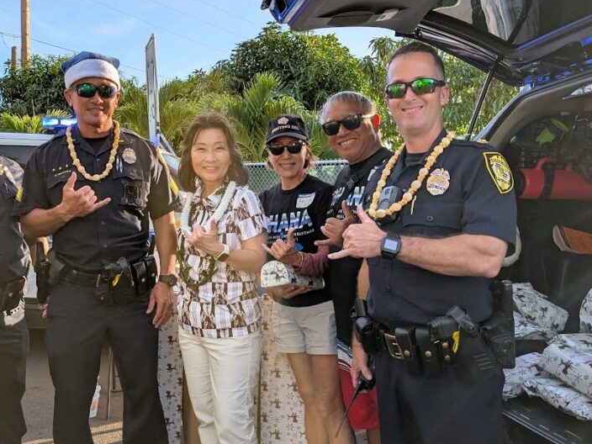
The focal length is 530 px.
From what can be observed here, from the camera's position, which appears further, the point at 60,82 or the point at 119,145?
the point at 60,82

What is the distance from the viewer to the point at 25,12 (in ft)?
63.6

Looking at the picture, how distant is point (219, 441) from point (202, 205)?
111cm

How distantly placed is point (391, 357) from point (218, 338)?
2.70 ft

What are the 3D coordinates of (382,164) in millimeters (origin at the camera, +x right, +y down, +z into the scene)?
(366, -246, 2317)

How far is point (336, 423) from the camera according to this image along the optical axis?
2.57 metres

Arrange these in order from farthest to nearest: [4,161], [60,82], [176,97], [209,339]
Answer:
[60,82]
[176,97]
[4,161]
[209,339]

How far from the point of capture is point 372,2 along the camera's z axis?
205 centimetres

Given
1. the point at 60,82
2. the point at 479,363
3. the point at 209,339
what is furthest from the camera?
the point at 60,82

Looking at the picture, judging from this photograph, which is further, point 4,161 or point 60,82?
point 60,82

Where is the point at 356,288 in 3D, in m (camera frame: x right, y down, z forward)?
(0.27, 0.30, 2.49)

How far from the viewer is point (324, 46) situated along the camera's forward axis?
15.9 metres

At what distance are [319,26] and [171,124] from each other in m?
10.2

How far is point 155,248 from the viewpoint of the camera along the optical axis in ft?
9.90

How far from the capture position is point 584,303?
2.87 meters

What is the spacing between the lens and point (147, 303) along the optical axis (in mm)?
2623

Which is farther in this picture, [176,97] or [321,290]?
[176,97]

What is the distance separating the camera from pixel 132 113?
1260cm

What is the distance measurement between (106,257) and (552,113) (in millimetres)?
2322

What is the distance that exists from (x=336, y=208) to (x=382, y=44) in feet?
32.4

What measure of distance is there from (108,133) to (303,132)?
1001 millimetres

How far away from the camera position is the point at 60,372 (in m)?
2.44

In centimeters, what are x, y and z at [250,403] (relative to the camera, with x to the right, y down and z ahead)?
(-21, 83, 244)
